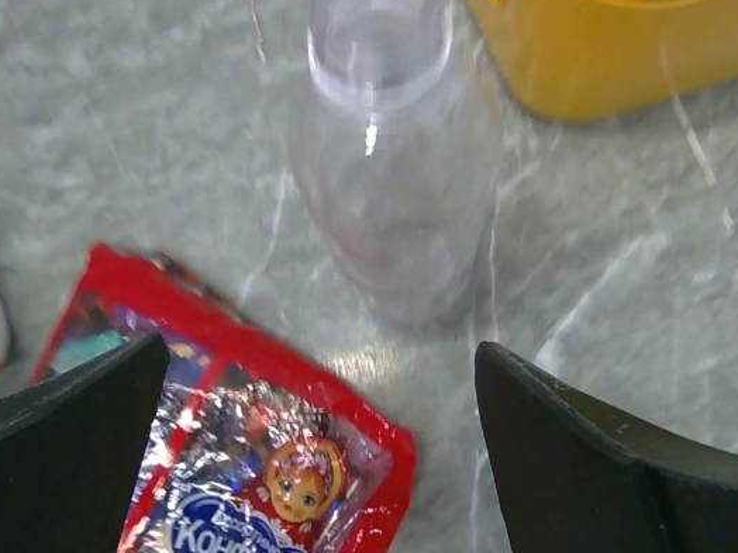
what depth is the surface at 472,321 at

I'd estimate 29.9 cm.

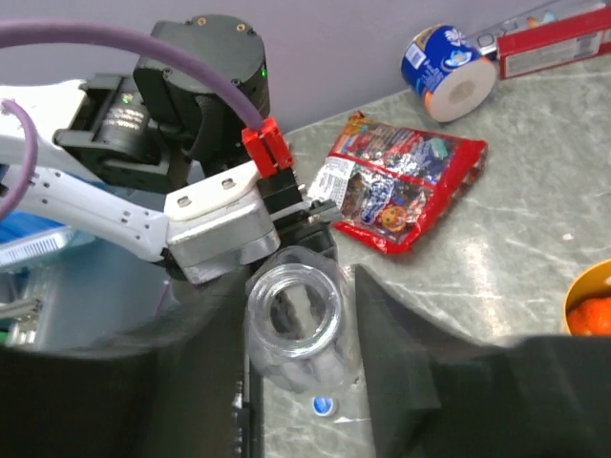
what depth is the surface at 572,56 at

I'd estimate 54.8 cm.

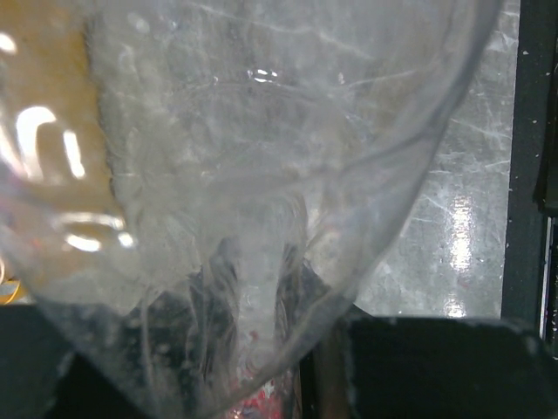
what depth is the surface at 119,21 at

I'd estimate 34.5 cm.

